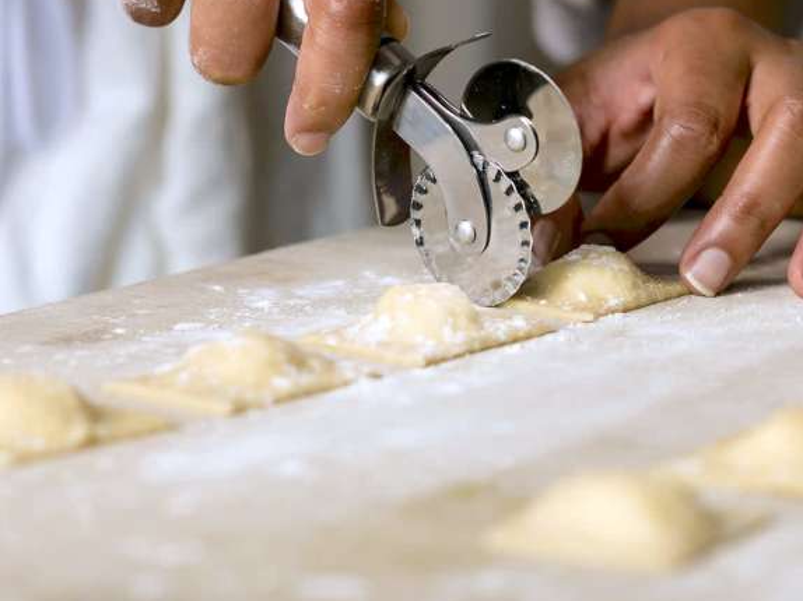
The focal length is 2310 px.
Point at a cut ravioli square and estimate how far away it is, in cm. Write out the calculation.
Position in the image: (428, 327)
Opposite edges: (302, 338), (557, 322)
Size in pixels = √((557 − 302)² + (338 − 322)²) = 256 px
Actual size ≈ 5.8 cm
Depth = focal length × actual size / size in pixels = 2310 × 5.8 / 256 = 52.3 cm
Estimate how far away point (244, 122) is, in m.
0.741
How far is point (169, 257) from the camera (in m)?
0.735
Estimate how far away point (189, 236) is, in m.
0.735
